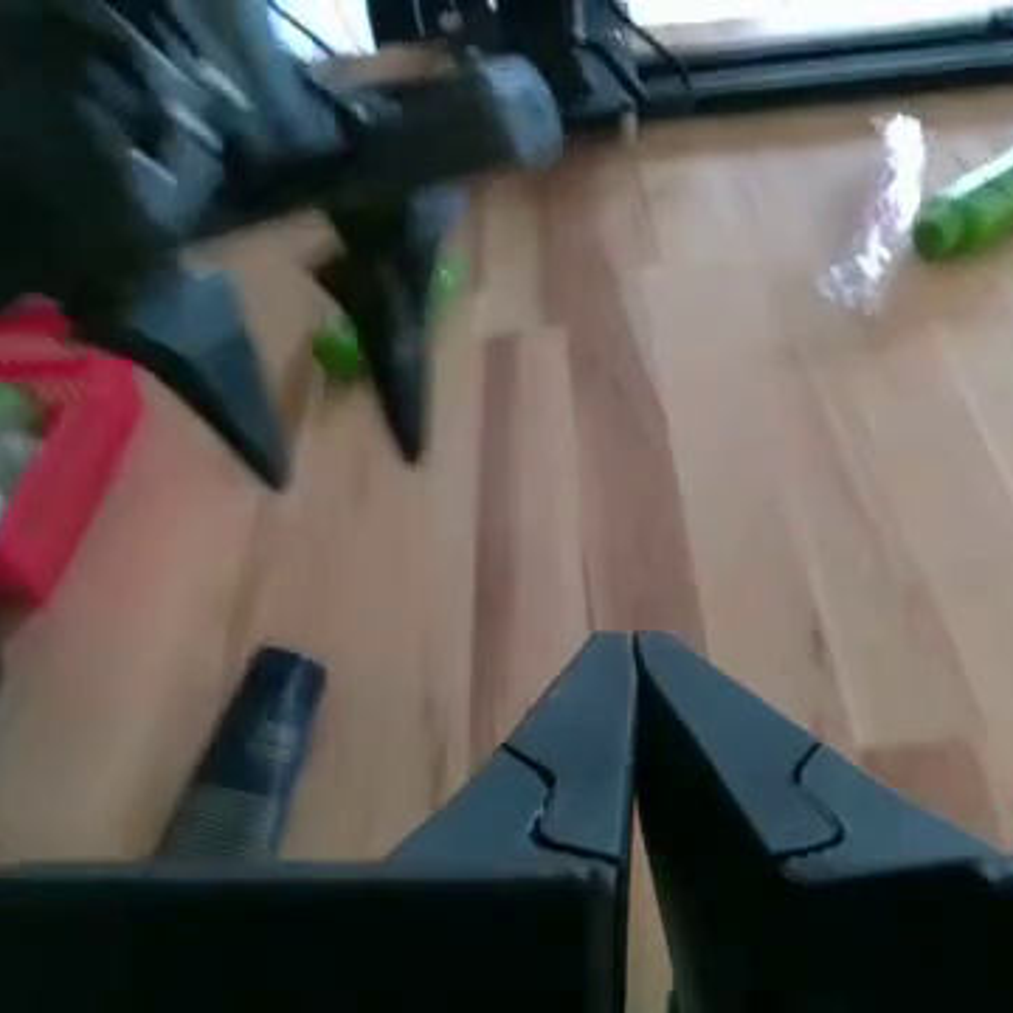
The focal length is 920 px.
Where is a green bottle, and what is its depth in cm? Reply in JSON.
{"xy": [997, 198], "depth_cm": 48.2}
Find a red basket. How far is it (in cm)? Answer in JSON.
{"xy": [15, 350], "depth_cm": 43.5}
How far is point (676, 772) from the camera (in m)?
0.08
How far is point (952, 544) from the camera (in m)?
0.36
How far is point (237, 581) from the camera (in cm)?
37.9
